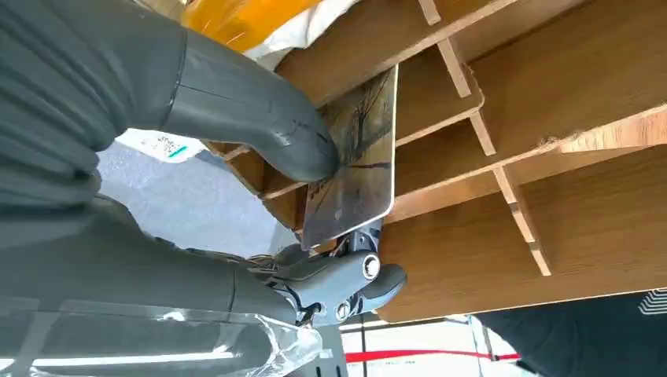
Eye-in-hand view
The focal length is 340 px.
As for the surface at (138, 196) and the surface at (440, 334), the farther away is the surface at (440, 334).
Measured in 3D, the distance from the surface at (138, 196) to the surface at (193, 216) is 0.35 m.
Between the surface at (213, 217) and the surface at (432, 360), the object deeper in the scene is the surface at (432, 360).
